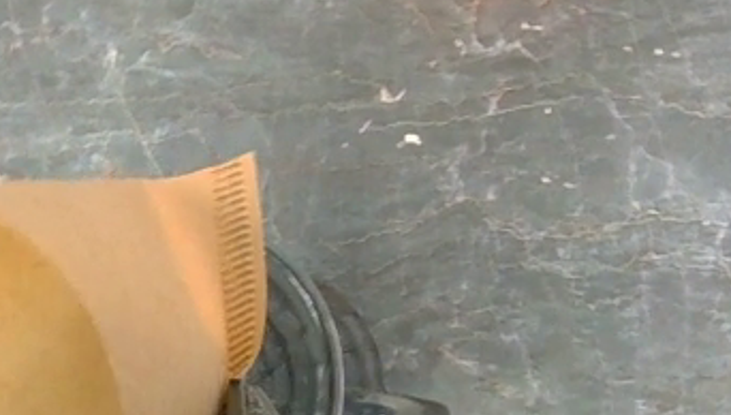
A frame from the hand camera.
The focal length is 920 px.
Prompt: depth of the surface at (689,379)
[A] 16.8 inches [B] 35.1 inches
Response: A

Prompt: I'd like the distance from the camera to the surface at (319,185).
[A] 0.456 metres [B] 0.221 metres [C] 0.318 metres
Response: A

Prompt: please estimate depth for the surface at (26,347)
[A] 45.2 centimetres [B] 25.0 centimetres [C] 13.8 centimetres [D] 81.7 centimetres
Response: C

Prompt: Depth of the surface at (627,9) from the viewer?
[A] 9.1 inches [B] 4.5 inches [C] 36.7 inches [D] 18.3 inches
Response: D

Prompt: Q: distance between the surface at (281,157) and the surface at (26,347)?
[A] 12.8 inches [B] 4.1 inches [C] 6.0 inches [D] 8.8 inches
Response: A

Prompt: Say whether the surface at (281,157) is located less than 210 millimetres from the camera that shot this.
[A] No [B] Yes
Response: A

